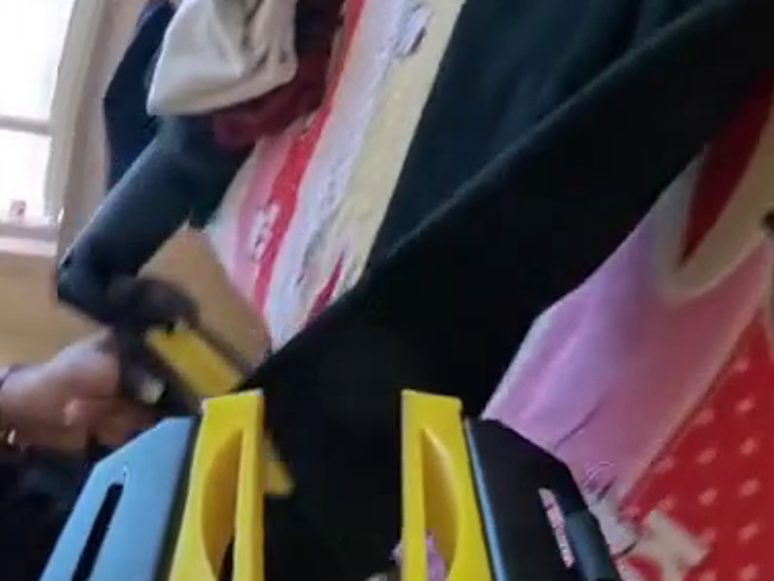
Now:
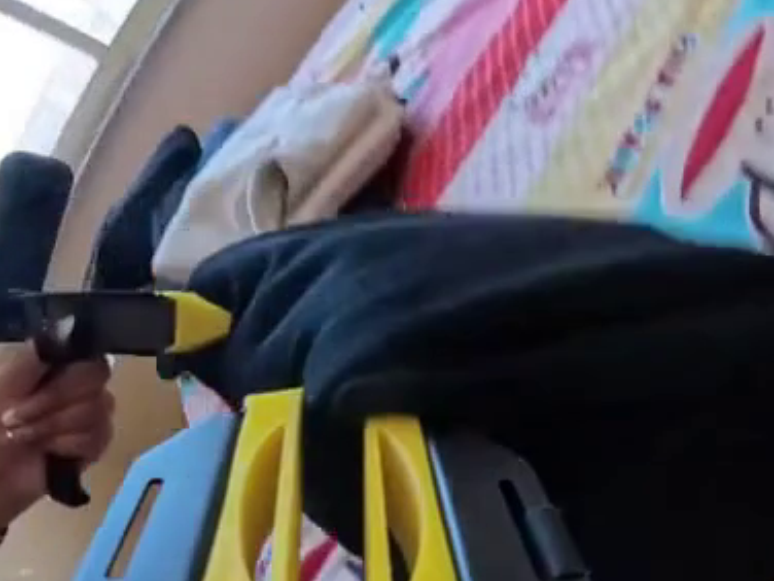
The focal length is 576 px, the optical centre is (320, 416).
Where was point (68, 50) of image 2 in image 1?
out of view
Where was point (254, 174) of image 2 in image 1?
out of view
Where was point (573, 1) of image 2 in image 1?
out of view
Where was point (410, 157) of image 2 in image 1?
out of view
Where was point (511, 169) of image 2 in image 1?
out of view
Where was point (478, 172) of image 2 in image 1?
out of view
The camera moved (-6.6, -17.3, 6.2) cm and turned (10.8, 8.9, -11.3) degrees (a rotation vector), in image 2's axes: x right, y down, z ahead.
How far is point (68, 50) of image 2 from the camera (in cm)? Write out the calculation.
In image 1: out of view, so can't triangulate
Depth by eye ~ 150.2 cm
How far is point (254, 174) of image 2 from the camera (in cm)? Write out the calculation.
In image 1: out of view, so can't triangulate
Depth by eye ~ 63.0 cm
